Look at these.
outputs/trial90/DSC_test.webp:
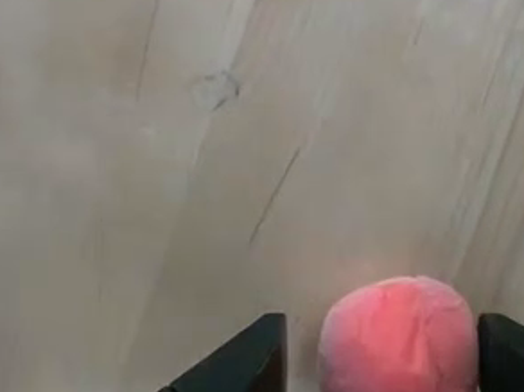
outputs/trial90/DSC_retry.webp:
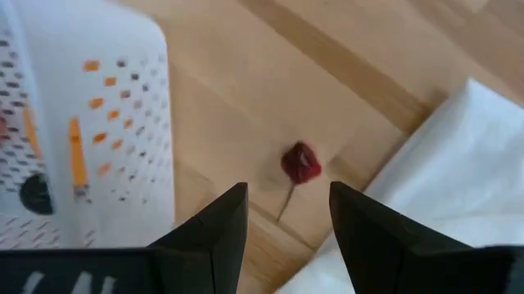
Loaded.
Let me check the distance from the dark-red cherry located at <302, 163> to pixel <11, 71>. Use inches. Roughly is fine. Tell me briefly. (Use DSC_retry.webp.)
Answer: Somewhere around 7 inches.
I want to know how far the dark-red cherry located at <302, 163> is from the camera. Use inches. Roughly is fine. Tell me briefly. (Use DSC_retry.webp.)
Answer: Approximately 5 inches.
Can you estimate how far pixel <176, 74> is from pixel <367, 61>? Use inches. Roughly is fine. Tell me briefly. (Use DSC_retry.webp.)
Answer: Roughly 4 inches.
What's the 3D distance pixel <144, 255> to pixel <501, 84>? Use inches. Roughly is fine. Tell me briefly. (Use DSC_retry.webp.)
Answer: Estimated: 6 inches.
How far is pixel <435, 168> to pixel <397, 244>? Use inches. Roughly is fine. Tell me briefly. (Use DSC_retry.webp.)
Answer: ~3 inches
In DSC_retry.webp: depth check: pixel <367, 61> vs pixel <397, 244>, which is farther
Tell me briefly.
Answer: The more distant is pixel <367, 61>.
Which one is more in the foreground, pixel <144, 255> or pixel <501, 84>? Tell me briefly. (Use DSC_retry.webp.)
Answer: Pixel <144, 255> is nearer.
